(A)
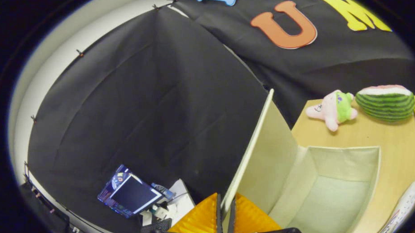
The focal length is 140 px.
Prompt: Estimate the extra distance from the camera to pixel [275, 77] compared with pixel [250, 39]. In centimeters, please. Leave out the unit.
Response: 11.6

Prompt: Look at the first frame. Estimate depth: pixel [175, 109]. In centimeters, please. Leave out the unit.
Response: 80.8

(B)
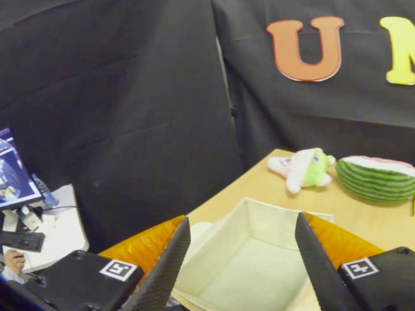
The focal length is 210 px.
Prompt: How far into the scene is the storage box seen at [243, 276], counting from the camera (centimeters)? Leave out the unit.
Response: 38.7

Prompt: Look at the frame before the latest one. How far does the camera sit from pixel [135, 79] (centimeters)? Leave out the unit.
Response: 74.8

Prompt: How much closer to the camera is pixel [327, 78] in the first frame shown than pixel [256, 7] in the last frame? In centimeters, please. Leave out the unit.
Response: 9.6

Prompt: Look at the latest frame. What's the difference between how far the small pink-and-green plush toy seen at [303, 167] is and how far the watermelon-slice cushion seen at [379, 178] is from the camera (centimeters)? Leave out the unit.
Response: 19.4

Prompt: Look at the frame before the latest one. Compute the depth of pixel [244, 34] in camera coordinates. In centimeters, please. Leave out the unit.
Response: 70.5

